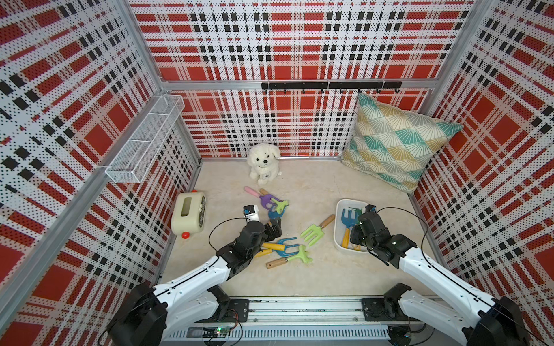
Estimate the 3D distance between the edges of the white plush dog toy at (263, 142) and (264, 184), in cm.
22.4
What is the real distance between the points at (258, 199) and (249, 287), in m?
0.393
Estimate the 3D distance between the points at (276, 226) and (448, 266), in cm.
76.2
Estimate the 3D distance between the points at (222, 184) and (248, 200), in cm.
17.9
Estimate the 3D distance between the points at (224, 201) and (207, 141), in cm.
38.3
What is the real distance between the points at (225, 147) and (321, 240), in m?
0.759
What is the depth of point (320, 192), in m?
1.100
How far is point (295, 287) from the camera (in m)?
0.803
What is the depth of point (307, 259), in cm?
85.9
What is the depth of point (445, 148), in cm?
90.6
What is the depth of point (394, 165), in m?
0.972
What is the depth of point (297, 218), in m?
0.986
